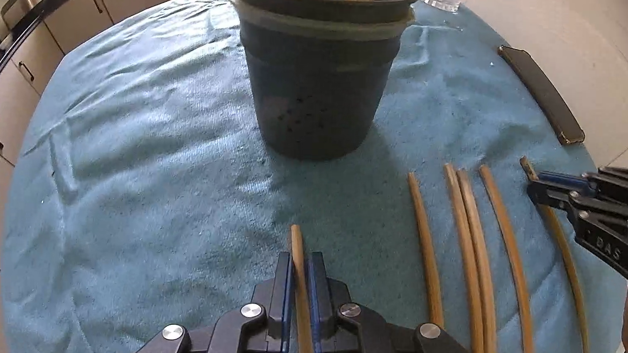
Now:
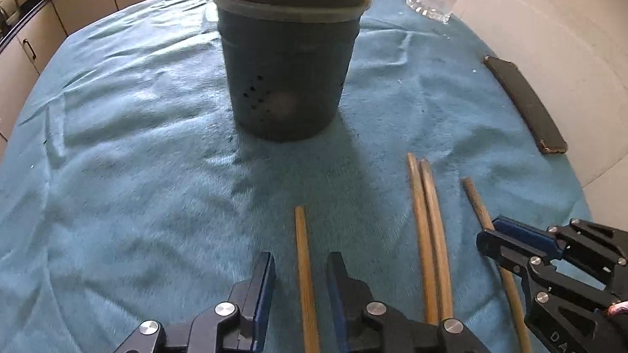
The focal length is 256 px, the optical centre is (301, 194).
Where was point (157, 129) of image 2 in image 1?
[177, 155]
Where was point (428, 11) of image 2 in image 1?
[436, 2]
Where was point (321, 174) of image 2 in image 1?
[363, 193]
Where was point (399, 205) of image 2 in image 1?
[442, 219]
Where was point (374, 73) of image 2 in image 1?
[400, 75]
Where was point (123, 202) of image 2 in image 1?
[151, 240]
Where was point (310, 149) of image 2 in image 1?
[348, 167]
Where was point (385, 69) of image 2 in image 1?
[409, 69]
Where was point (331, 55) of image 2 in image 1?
[375, 71]
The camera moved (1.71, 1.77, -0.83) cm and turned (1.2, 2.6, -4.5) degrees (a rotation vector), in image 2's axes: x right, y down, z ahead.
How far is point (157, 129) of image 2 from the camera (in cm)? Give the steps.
Same point in image 1: (177, 155)
Lens distortion: too large to triangulate
Depth by eye ≈ 16.1 cm
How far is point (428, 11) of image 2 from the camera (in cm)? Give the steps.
Same point in image 1: (436, 2)
Lens distortion: too large to triangulate
Depth by eye ≈ 29.2 cm
